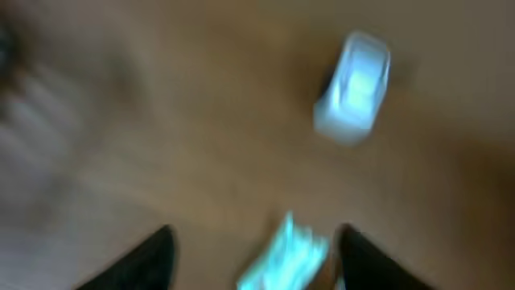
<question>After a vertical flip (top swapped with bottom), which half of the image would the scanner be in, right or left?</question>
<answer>right</answer>
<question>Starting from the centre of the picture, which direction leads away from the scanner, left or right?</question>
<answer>left</answer>
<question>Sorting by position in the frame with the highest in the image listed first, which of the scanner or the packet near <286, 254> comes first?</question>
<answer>the scanner</answer>
